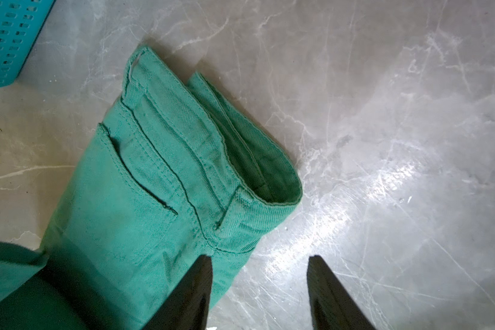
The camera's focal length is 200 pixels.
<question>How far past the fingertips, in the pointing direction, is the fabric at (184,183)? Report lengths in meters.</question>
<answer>~0.091 meters</answer>
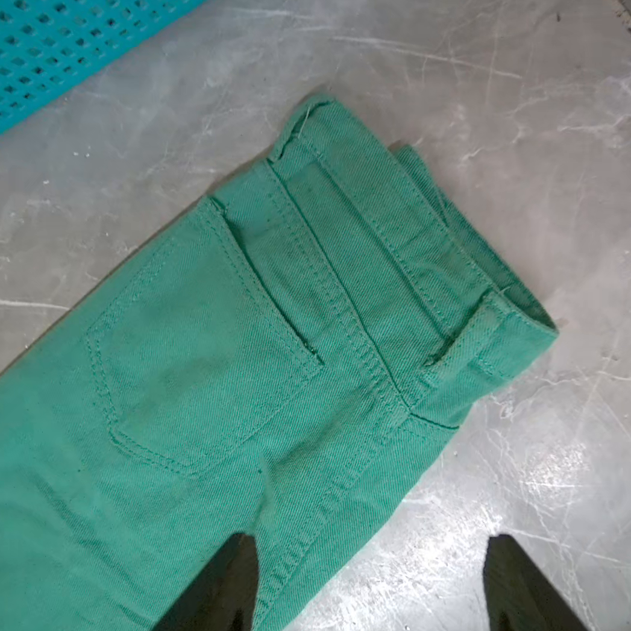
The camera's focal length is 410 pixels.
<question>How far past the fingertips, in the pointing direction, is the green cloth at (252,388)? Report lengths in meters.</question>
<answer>~0.151 meters</answer>
